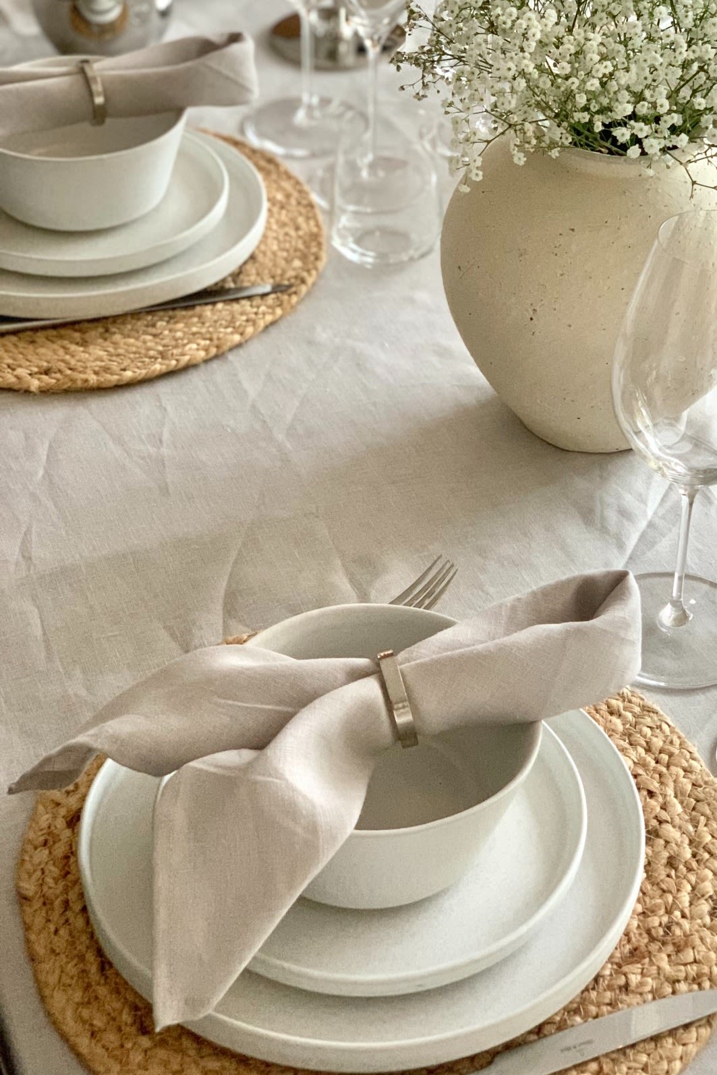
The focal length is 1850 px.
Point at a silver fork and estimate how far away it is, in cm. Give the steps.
Location: (428, 585)
Edge pixels: (389, 603), (454, 564)
Apparent span = sqrt((454 - 389)**2 + (603 - 564)**2) = 76 px
Real span ~ 3.9 cm
Distance = focal length * real span / apparent span = 1850 * 3.9 / 76 = 94.9 cm
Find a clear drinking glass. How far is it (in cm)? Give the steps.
Location: (385, 198)
Edge pixels: (384, 121), (385, 264)
Apparent span = sqrt((385 - 384)**2 + (264 - 121)**2) = 143 px
Real span ~ 10.7 cm
Distance = focal length * real span / apparent span = 1850 * 10.7 / 143 = 138.4 cm
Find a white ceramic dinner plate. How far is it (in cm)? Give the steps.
Location: (449, 915)
Edge pixels: (275, 979), (585, 821)
Apparent span = sqrt((585 - 275)**2 + (979 - 821)**2) = 348 px
Real span ~ 14.1 cm
Distance = focal length * real span / apparent span = 1850 * 14.1 / 348 = 75.0 cm
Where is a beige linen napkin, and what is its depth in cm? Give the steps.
Location: (320, 756)
Edge pixels: (156, 850), (633, 579)
Apparent span = sqrt((633 - 156)**2 + (850 - 579)**2) = 549 px
Real span ~ 21.9 cm
Distance = focal length * real span / apparent span = 1850 * 21.9 / 549 = 73.8 cm
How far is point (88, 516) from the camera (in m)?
1.043
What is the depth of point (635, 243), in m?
0.983
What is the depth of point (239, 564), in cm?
100.9
